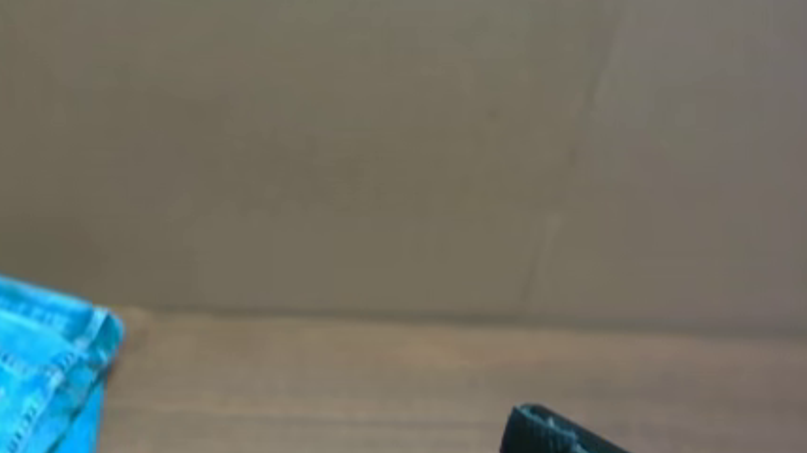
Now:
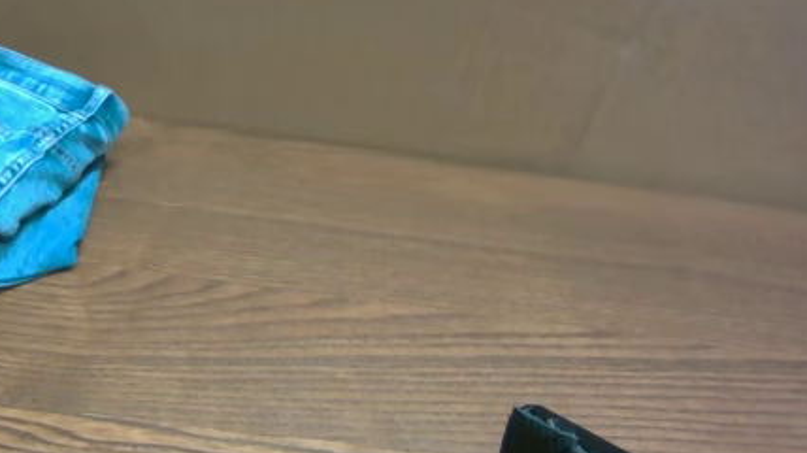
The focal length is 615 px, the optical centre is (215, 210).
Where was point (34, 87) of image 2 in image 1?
[42, 317]
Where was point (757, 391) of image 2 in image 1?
out of view
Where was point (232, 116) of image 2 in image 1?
[217, 300]
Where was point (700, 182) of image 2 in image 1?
[643, 320]
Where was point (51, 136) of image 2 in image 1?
[59, 373]
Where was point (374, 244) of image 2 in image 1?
[345, 433]
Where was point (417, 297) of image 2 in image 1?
out of view
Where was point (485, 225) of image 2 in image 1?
[445, 396]
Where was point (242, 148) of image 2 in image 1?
[227, 332]
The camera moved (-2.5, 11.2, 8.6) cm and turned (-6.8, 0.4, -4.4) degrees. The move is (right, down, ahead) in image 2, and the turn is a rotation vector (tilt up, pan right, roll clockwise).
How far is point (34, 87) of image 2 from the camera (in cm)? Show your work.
Same point in image 1: (42, 317)
Lens distortion: small
Without the rotation = (42, 317) rotated by (6.8, -0.4, 4.4) degrees = (35, 230)
Parallax in y = 230 - 87 = 143 px
Pixels from centre = 230 - 210 = 20 px
Depth = (focal length * move down - pixels from centre * move ahead) / parallax = (615 * 11.2 - 20 * 8.6) / 143 = (6888 - 172) / 143 = 6716 / 143 = 47.0 cm
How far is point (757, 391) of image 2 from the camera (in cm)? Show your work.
Same point in image 1: out of view, so can't triangulate
Estimated depth ~ 38.1 cm
